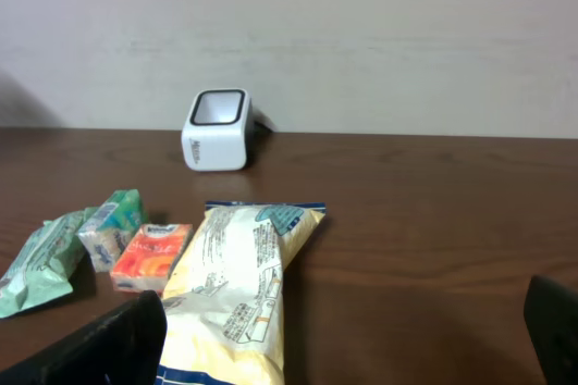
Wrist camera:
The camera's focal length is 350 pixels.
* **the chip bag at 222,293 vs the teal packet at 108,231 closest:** The chip bag
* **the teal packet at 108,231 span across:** 4.2cm
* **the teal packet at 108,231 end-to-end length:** 7.0cm
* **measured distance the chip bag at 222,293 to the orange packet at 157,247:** 10.5cm
